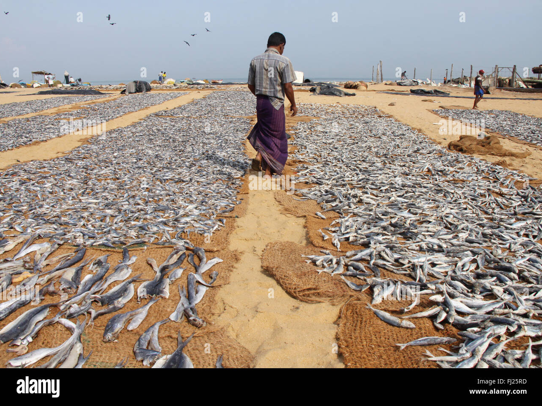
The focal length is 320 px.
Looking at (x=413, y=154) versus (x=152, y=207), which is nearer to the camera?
(x=152, y=207)

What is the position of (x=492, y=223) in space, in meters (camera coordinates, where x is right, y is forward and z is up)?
(2.84, 4.06, -0.26)

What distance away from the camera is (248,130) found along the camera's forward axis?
1170 centimetres

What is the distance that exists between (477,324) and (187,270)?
8.75 feet

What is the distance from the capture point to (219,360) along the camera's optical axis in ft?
7.47

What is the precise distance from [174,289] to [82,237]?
1.66 meters

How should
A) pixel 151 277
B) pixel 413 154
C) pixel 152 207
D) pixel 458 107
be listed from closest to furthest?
pixel 151 277 < pixel 152 207 < pixel 413 154 < pixel 458 107

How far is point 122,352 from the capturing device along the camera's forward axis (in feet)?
7.71

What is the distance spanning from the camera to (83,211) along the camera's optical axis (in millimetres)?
4685

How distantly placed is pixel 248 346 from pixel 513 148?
32.0ft

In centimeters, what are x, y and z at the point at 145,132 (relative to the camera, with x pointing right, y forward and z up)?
(-449, 1133, 251)

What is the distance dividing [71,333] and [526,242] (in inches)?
182

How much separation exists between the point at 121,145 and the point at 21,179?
342 centimetres

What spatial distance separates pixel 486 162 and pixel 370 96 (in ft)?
64.6

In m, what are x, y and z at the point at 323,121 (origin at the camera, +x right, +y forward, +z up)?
(2.22, 13.47, 3.46)

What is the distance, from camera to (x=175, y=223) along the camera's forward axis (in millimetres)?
4257

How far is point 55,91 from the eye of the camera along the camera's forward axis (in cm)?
2931

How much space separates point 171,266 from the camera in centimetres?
337

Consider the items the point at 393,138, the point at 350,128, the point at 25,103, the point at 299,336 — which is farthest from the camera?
the point at 25,103

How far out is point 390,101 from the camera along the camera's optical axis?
21.5 metres

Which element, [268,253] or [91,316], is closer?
[91,316]

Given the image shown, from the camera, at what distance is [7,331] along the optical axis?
2469 millimetres

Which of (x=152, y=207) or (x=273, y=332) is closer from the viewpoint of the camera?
(x=273, y=332)
